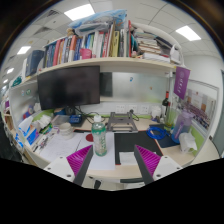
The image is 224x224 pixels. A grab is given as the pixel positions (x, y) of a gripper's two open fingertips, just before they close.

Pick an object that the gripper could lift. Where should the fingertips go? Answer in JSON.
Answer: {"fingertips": [[91, 121], [105, 124]]}

